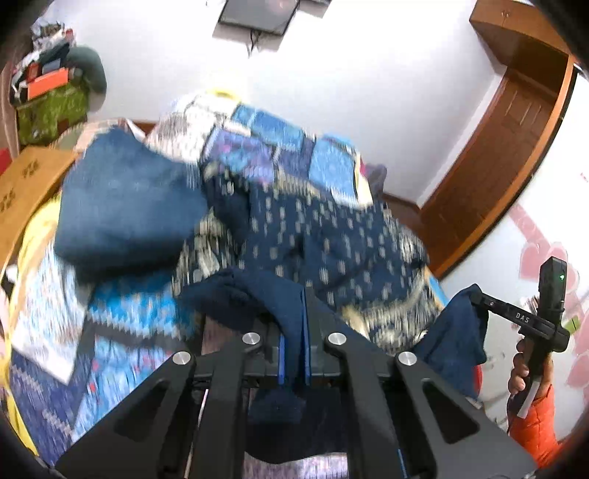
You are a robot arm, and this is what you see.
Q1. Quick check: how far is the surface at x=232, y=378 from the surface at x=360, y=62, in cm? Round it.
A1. 167

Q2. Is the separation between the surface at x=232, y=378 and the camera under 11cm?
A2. yes

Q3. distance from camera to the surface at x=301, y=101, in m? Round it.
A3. 1.30

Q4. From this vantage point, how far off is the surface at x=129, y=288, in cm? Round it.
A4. 27

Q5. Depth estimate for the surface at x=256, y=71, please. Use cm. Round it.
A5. 110

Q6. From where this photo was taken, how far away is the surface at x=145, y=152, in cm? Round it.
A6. 32

